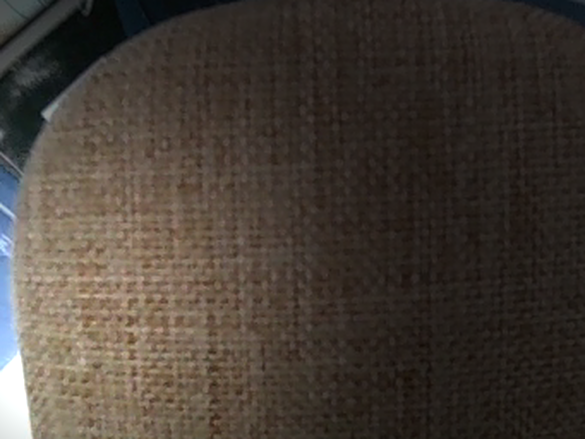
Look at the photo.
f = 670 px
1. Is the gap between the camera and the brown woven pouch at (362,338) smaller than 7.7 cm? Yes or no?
Yes.
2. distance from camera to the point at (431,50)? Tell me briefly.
Depth: 5.5 cm.
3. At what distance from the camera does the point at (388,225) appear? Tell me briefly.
Roughly 5.4 cm.
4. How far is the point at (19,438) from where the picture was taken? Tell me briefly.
25.0 cm from the camera.
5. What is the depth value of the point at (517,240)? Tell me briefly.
Somewhere near 5.4 cm.
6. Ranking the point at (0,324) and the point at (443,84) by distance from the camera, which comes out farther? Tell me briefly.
The point at (0,324) lies farther out.
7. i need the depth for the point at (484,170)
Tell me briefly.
It's about 5.4 cm away.
